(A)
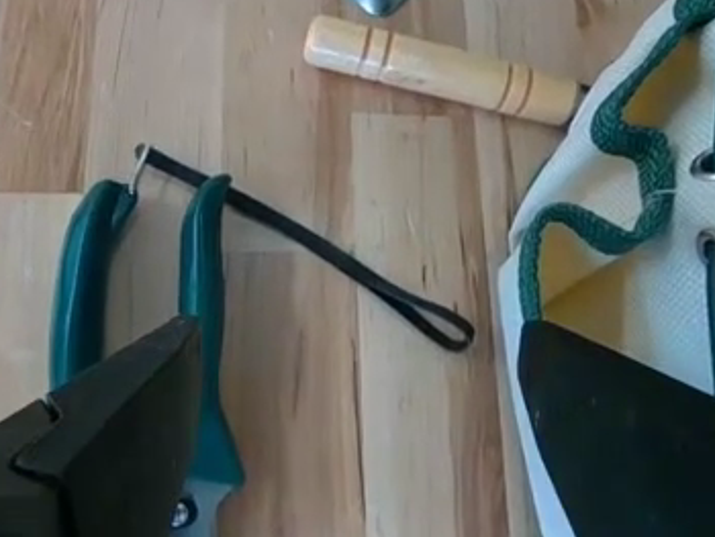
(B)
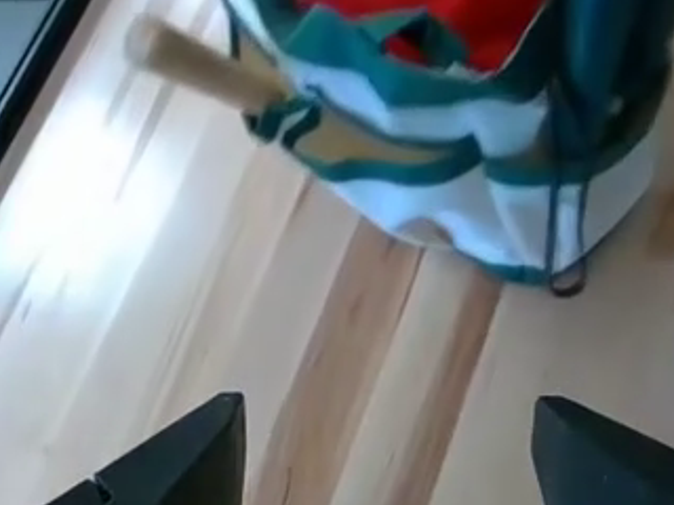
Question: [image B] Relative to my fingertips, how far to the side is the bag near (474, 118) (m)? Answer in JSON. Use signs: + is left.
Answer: {"left_m": -0.038}

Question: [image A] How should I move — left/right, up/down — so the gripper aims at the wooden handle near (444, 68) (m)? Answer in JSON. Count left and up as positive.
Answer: {"left_m": -0.037, "up_m": 0.035}

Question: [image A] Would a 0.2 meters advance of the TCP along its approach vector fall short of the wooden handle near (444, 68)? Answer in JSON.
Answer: {"estimate": false}

